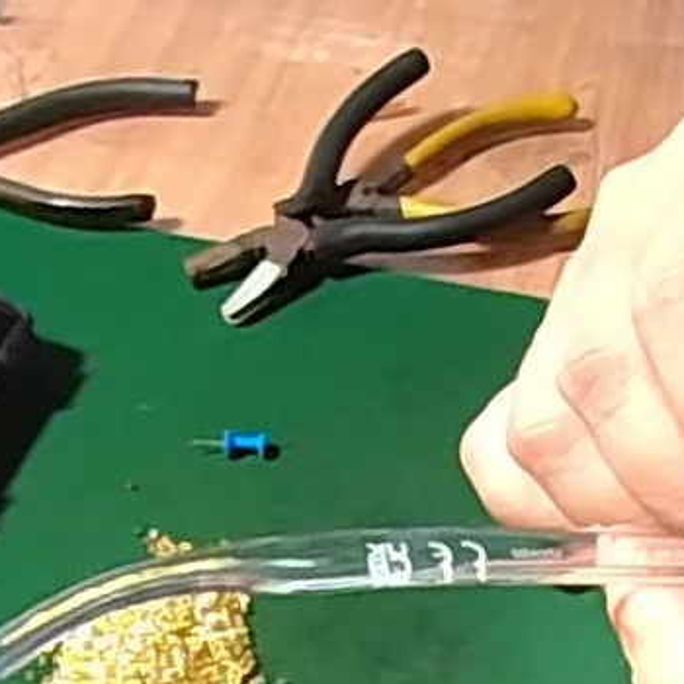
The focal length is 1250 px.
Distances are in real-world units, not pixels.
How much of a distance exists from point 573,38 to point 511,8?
3.4cm

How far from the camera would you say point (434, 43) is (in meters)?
0.541

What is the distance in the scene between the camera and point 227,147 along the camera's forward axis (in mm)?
496

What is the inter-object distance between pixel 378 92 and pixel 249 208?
2.53 inches

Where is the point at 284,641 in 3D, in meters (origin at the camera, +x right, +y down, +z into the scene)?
(-0.015, 0.081, 0.337)

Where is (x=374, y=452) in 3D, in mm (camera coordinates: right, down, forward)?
(10, 34, 384)

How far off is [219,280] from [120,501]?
0.304 ft

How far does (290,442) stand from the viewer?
1.272 feet

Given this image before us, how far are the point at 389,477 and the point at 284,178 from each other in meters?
0.149

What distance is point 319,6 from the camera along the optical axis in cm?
56.6

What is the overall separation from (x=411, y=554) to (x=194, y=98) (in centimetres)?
38.0

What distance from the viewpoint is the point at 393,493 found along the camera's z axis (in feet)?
1.226

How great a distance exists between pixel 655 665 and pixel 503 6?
0.452 m

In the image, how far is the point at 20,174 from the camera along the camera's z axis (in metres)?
0.487

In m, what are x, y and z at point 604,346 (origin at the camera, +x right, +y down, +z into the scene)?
(0.037, 0.001, 0.174)

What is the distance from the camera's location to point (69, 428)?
396 mm

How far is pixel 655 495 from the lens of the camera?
17.2cm

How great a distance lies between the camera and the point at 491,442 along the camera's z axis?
210 millimetres
